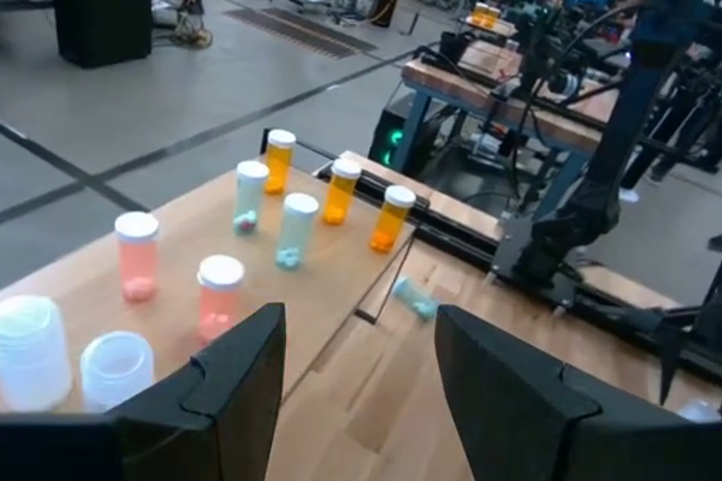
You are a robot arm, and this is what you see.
the pink bottle seen at 136,224 L/R of the gripper - left
end effector approach offset of the pink bottle seen at 136,224 - 0.18 m
